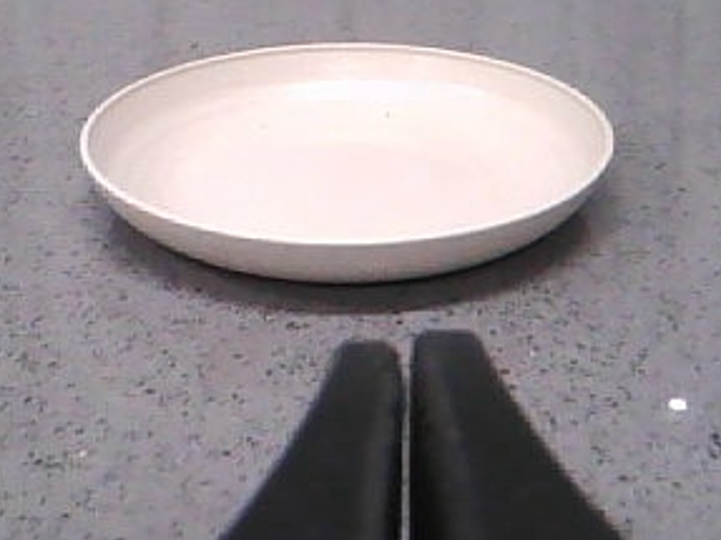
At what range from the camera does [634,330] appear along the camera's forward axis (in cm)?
38.7

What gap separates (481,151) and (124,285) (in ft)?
0.511

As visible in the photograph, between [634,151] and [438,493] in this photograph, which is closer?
[438,493]

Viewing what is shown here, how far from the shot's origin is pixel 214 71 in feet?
1.729

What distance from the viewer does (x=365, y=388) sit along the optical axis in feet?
0.344

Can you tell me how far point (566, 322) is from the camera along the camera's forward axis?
39.0 cm

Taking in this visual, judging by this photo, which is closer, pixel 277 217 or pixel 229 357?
pixel 229 357

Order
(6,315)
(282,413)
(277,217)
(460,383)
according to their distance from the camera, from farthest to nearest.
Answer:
(277,217)
(6,315)
(282,413)
(460,383)

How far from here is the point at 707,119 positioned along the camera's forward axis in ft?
1.791

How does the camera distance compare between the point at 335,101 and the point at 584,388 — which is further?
the point at 335,101

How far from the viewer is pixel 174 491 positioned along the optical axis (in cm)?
32.1

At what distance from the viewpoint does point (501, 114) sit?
51.1 centimetres

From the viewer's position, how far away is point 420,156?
1.608ft

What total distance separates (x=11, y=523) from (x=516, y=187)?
224 mm

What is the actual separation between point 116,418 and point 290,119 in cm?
20.3

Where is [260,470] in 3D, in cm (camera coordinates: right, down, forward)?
(-2.5, 5.0, 32.6)

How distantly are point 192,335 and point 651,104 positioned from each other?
0.273 metres

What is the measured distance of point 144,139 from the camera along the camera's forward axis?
0.485 metres

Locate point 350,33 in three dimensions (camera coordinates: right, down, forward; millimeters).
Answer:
(-6, -127, 664)

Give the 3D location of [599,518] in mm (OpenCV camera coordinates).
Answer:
(16, 17, 87)

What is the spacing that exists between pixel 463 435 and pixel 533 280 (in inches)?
12.60

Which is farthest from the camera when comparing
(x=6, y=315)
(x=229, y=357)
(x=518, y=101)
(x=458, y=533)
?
(x=518, y=101)

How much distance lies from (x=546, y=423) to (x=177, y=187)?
0.183 meters
